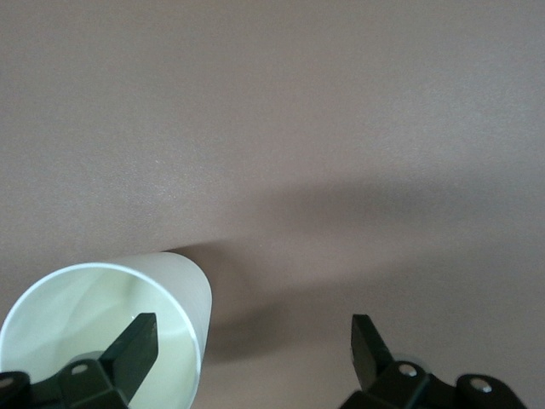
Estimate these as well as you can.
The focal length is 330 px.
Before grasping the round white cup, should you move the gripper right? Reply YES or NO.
NO
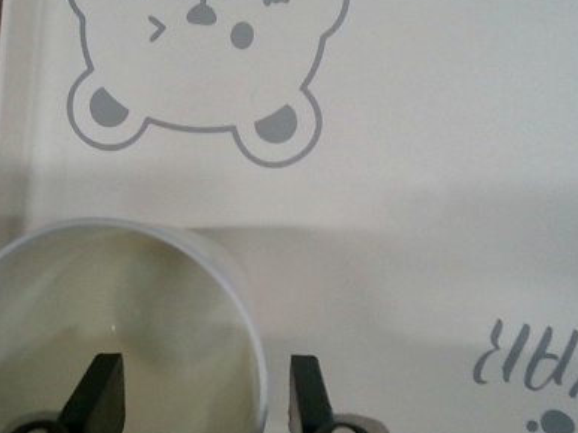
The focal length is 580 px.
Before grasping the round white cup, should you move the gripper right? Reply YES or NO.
NO
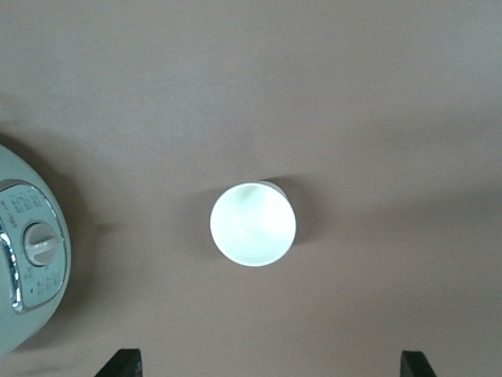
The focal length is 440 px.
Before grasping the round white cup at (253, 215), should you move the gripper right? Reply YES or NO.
NO
